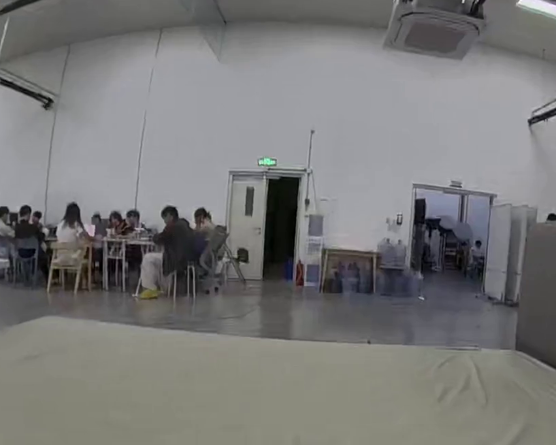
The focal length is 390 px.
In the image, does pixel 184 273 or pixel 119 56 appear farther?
pixel 119 56

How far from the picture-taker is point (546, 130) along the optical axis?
684.6cm

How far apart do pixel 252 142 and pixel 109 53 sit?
4230mm

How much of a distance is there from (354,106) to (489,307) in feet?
14.93

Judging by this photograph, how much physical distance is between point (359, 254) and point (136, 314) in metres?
4.12

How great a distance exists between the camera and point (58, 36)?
7773 mm

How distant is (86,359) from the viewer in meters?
1.01

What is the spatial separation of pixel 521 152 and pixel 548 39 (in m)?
2.52

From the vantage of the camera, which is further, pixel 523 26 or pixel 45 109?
pixel 45 109

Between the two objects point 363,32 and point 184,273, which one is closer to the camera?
point 184,273

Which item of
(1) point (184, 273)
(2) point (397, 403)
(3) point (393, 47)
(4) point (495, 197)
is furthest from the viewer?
(4) point (495, 197)

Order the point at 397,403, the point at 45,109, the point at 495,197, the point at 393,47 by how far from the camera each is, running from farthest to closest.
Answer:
the point at 45,109 → the point at 495,197 → the point at 393,47 → the point at 397,403

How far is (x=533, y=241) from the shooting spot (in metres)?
1.23

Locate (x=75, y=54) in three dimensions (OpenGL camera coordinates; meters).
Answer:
(-4.952, 4.157, -8.228)

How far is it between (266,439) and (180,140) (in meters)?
7.70

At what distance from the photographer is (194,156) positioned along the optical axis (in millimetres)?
7726

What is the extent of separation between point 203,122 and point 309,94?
2.16 metres

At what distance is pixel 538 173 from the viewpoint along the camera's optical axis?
683.7 centimetres

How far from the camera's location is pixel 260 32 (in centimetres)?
769.0

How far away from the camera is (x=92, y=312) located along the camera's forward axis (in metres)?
3.93

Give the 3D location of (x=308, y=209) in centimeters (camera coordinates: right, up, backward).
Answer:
(57.5, 24.5, -740.3)

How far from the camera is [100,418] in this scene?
0.66 meters

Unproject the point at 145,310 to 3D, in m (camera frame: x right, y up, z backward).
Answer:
(-1.542, -0.948, -4.234)
